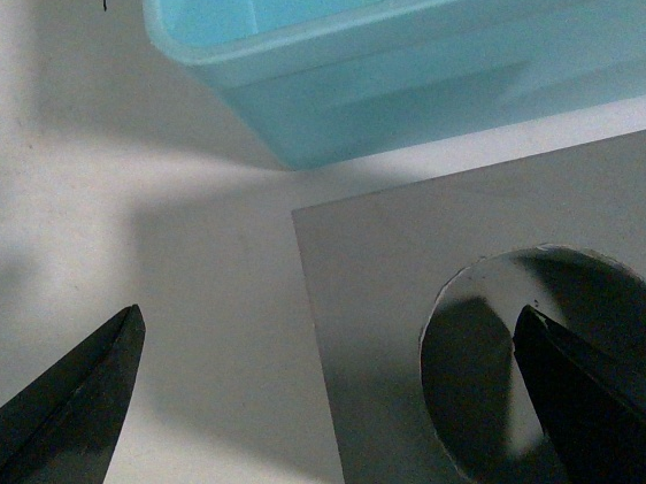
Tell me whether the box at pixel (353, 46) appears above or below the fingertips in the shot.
above

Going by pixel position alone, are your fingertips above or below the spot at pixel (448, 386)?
above

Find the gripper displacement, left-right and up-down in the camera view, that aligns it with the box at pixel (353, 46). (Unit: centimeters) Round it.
1 cm to the right, 5 cm up

